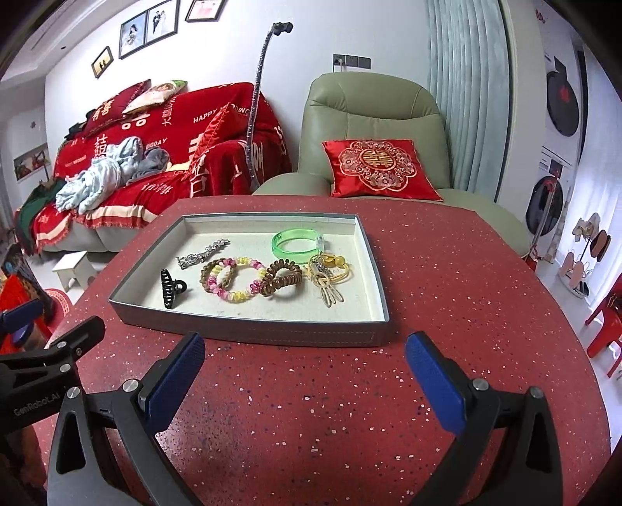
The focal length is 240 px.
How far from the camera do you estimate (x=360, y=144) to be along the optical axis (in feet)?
2.90

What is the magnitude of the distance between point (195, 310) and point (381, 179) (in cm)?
75.4

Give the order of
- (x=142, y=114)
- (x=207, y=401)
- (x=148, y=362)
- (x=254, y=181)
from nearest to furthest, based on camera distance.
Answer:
1. (x=207, y=401)
2. (x=148, y=362)
3. (x=254, y=181)
4. (x=142, y=114)

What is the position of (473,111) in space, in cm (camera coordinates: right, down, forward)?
(81.3, -74.0, 75.3)

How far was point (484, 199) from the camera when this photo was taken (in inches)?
28.50

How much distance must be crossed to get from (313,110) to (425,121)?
1.930 feet

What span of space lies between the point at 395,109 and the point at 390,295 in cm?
113.6

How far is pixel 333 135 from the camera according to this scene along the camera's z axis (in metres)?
1.01

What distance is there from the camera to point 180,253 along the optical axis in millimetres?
332

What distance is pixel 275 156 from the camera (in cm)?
126.6

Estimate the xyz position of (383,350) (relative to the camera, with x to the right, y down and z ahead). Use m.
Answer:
(0.073, 0.078, 0.205)

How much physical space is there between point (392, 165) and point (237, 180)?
57.4 centimetres

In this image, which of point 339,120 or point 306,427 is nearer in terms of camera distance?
point 306,427

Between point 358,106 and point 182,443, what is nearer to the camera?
point 182,443

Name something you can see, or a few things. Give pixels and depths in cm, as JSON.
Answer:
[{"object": "tray", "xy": [248, 331], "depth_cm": 19.8}]

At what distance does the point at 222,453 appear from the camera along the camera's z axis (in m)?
0.13

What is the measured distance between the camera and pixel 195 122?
1219 mm

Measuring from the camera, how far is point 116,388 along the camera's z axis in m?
0.15
